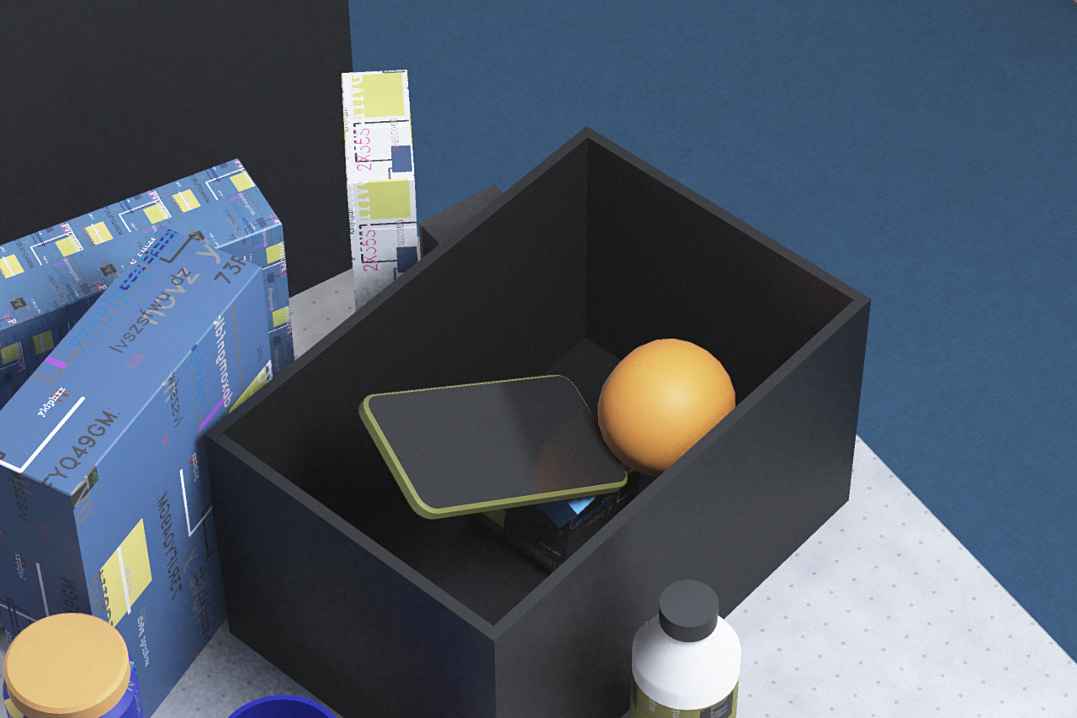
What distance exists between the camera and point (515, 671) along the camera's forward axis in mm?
1576

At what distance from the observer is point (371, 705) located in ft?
5.51

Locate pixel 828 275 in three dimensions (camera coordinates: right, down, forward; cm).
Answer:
(15.5, -4.5, 169.9)

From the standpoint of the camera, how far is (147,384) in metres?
1.58

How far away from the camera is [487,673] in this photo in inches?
61.56

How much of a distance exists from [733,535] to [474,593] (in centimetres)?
15.7

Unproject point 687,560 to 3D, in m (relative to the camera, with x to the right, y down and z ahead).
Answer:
(0.078, 0.106, 1.674)

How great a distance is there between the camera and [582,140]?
1.77 m

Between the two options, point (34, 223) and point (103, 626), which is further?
point (34, 223)

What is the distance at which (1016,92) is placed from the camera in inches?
133.44

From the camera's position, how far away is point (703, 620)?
5.230ft

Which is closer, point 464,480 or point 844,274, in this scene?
point 464,480

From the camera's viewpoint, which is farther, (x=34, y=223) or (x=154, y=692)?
(x=34, y=223)

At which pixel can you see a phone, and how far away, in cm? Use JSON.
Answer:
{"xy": [491, 445], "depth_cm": 166.2}

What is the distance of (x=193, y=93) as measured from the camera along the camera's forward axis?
88.11 inches

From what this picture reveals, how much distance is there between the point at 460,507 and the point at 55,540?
206 mm

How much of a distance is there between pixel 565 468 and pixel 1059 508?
4.640 ft

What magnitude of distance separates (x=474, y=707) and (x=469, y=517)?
0.22m
